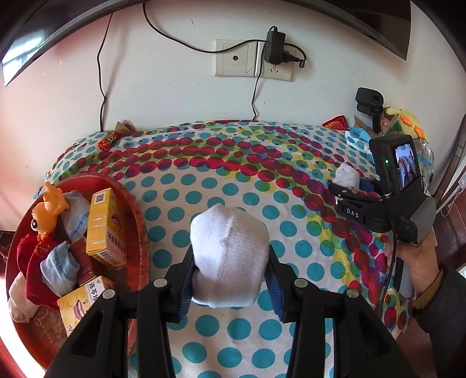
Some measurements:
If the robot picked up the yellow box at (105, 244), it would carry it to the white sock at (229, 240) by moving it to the right in the frame.
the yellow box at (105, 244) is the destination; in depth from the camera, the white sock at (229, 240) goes farther
